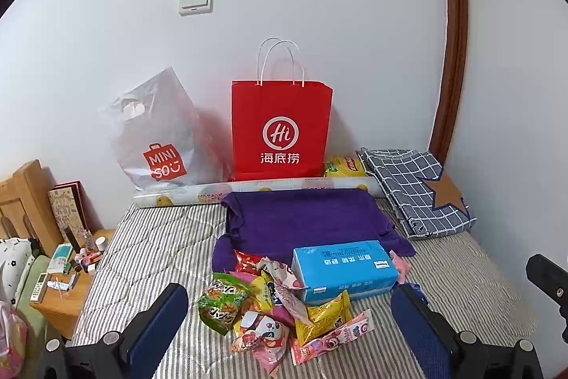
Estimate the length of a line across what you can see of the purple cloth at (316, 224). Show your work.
Actual size ~ 33.9 cm
Opposite edges: (225, 232), (388, 218)
Size in the image = sqrt((388 - 225)**2 + (232 - 218)**2) = 164 px
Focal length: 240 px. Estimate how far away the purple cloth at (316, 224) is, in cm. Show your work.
Depth = focal length * actual size / size in the image = 240 * 33.9 / 164 = 49.6 cm
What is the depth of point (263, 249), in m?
0.452
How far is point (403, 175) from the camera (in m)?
0.639
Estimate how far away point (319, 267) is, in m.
0.352
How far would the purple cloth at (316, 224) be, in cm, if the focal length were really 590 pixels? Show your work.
Depth = focal length * actual size / size in the image = 590 * 33.9 / 164 = 122.0 cm
